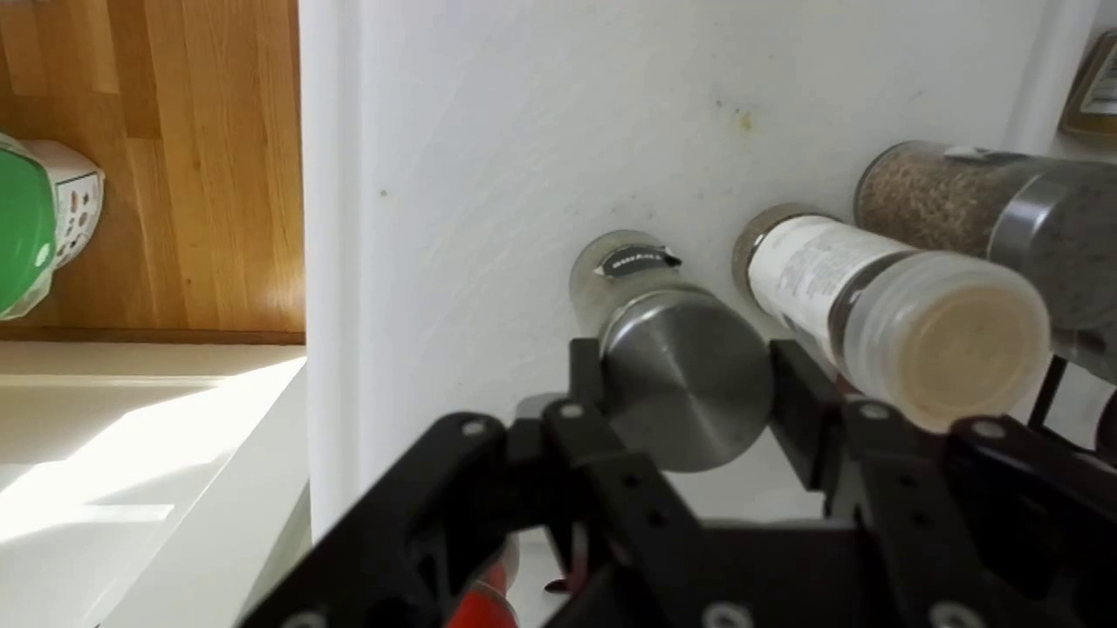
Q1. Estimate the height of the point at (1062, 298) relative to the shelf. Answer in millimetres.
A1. 88 millimetres

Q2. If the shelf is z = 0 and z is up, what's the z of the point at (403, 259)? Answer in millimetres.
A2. 0 millimetres

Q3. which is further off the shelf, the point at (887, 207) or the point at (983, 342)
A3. the point at (983, 342)

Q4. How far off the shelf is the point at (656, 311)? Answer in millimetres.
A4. 95 millimetres

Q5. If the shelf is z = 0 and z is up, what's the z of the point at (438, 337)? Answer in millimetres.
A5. 0 millimetres

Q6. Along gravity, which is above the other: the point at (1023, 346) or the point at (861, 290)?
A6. the point at (1023, 346)

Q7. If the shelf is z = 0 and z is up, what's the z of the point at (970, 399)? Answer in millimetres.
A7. 104 millimetres

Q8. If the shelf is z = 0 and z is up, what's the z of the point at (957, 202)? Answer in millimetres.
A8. 54 millimetres

